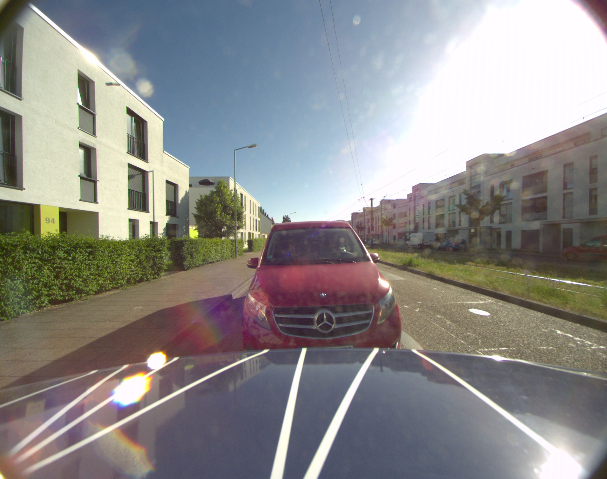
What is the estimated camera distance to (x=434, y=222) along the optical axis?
4045 cm

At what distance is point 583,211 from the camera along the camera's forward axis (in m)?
19.2

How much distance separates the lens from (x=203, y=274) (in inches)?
376

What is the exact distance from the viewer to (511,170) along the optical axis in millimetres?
25725

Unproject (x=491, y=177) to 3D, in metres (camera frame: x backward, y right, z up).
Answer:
(-28.41, 24.93, 8.55)

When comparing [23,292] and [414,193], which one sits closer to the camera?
[23,292]

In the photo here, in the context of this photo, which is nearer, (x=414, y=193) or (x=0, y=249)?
(x=0, y=249)

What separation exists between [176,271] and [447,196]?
41.9m

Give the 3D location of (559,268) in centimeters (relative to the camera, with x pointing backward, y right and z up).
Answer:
(-1088, 1301, -136)

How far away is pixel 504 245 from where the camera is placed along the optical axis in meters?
26.6

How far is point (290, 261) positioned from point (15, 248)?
5092mm

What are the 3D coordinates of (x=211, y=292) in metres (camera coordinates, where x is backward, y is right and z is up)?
(-6.51, -2.85, -1.54)

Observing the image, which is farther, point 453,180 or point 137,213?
point 453,180

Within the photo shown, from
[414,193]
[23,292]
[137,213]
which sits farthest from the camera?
[414,193]

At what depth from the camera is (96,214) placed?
361 inches

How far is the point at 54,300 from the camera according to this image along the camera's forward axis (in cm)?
455

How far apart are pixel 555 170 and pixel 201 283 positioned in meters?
33.0

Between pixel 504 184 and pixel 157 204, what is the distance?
3723 cm

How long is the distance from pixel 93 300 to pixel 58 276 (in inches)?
49.0

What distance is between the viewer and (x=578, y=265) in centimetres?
1265

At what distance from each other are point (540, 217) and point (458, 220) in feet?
38.1

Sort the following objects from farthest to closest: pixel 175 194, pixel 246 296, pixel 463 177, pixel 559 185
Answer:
pixel 463 177
pixel 559 185
pixel 175 194
pixel 246 296

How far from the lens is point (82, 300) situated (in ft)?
16.8
